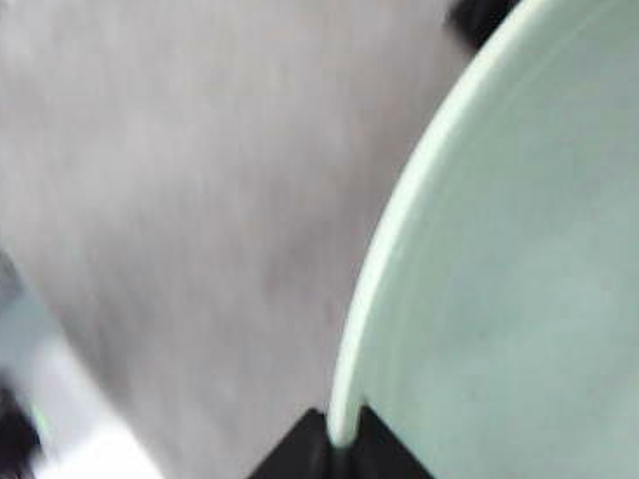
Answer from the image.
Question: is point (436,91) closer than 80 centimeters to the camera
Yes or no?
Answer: yes

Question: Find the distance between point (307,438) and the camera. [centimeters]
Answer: Looks like 10.9 centimeters.

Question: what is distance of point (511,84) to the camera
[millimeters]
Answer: 115 millimeters or so.

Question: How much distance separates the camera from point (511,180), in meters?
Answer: Around 0.126 meters.

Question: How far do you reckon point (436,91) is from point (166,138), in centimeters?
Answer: Around 21.4 centimeters.

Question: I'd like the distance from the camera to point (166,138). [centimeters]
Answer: Looks like 58.3 centimeters.

